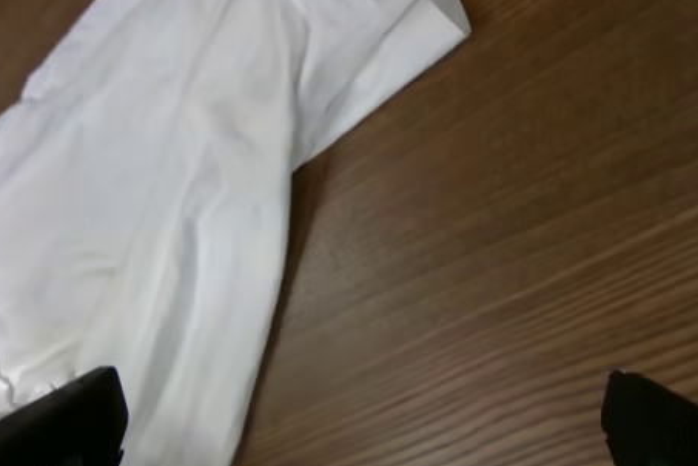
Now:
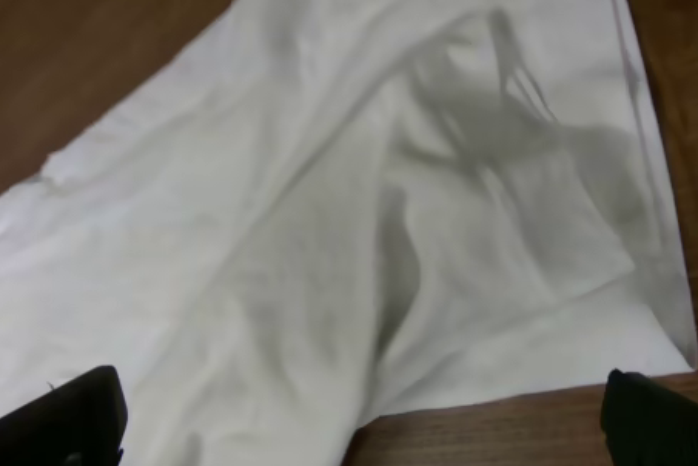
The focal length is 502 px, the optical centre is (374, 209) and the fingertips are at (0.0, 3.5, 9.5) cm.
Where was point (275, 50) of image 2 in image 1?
out of view
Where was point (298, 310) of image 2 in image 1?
[239, 90]
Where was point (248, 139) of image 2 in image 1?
[184, 6]
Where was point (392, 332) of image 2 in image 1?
[300, 68]
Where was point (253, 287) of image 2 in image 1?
[208, 93]
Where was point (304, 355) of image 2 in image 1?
[251, 115]
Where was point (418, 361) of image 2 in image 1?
[323, 87]
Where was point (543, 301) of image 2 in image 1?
[379, 20]
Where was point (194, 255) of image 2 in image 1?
[161, 106]
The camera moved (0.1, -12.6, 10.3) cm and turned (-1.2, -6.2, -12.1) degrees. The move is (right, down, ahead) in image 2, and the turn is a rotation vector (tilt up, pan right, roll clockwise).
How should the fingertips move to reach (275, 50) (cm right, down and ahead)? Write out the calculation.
Same point in image 1: out of view, so can't triangulate
Depth by eye ≈ 21.7 cm
Right of the camera = (x - centre x) * depth / focal length = (275 - 374) * 21.7 / 502 = -4.3 cm
Down from the camera = (y - centre y) * depth / focal length = (50 - 209) * 21.7 / 502 = -6.9 cm
From the fingertips = (right, down, depth) - fingertips = (-4.3, -6.9, 21.7) - (0.0, 3.5, 9.5) = (-4.3, -10.4, 12.2) cm
Between the fingers? no
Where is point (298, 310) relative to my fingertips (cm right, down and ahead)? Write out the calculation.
Same point in image 1: (239, 90)
Lens distortion: small
Corrected for the turn = (239, 90) rotated by (1.2, 6.2, 12.1) degrees = (323, 62)
Parallax in y = 62 - 310 = -248 px
Pixels from centre = 62 - 209 = -147 px
Depth = (focal length * move down - pixels from centre * move ahead) / parallax = (502 * (-12.6) - (-147) * 10.3) / (-248) = (-6325.2 - (-1514.1)) / (-248) = -4811.1 / (-248) = 19.4 cm
Right of the camera = (x - centre x) * depth / focal length = (298 - 374) * 19.4 / 502 = -2.9 cm
Down from the camera = (y - centre y) * depth / focal length = (310 - 209) * 19.4 / 502 = 3.9 cm
From the fingertips = (right, down, depth) - fingertips = (-2.9, 3.9, 19.4) - (0.0, 3.5, 9.5) = (-2.9, 0.4, 9.9) cm
Between the fingers? no
